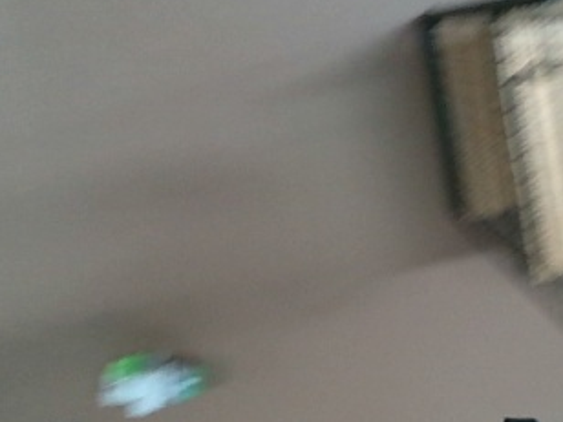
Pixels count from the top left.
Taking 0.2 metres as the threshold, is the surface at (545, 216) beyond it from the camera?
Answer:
Yep
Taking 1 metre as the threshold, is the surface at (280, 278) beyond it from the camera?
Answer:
Nope
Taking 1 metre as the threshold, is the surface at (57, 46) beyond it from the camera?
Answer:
Nope
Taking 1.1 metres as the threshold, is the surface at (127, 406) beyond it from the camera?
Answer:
Nope
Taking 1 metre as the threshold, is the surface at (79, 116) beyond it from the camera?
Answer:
Nope
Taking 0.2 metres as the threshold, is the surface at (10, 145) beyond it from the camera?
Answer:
Yep
